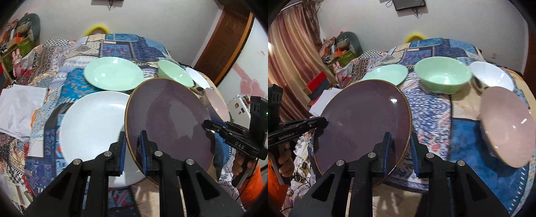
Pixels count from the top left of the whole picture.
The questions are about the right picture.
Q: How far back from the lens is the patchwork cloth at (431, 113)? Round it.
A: About 19 cm
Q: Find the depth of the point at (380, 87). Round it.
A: About 17 cm
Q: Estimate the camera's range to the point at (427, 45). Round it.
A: About 61 cm
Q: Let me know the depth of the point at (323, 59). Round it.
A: About 121 cm
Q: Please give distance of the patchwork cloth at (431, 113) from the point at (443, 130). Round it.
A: About 4 cm
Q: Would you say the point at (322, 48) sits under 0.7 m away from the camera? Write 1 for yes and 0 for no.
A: 0
